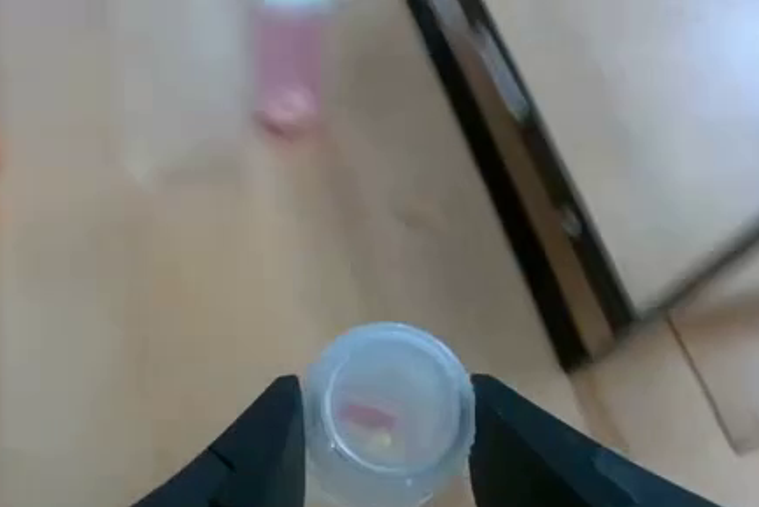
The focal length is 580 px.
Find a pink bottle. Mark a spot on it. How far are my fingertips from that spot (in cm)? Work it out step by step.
Where the fingertips would meet: at (401, 413), depth ≈ 10.9 cm
Pink bottle: at (288, 79), depth ≈ 19.6 cm
Forward = object depth − fingertip depth = 19.6 − 10.9 = 8.7 cm
Right of the fingertips ≈ -3.0 cm
Down from the fingertips ≈ -9.9 cm
Distance = √(forward² + right² + down²) = √(8.7² + (-3.0)² + (-9.9)²) = 13.5 cm
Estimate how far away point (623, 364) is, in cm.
19.4
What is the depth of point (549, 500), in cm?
7.3
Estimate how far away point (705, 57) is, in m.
0.191
